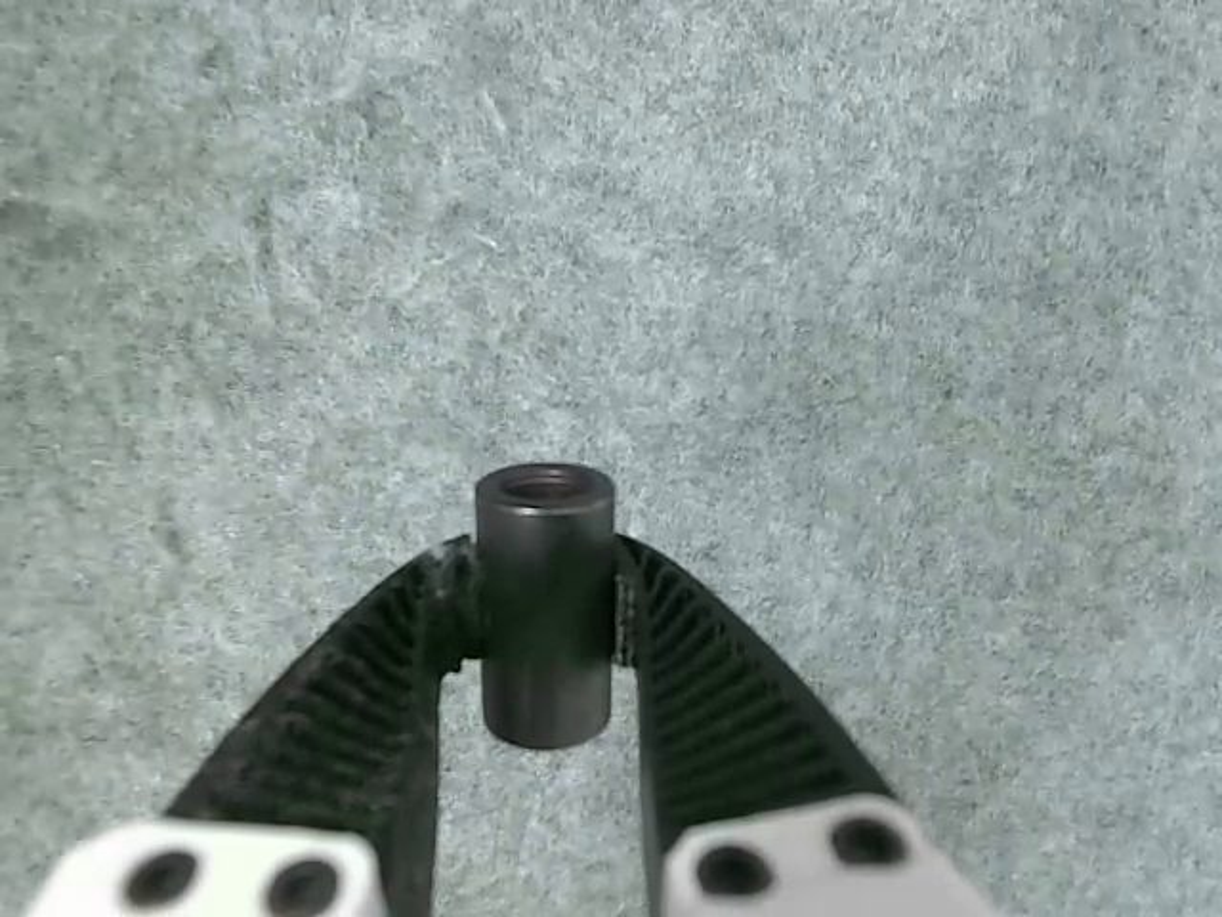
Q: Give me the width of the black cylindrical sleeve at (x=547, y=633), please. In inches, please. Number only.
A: 0.8
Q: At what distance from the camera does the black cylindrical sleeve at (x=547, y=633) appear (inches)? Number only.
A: 4.9
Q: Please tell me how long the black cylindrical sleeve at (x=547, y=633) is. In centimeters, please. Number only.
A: 4.3
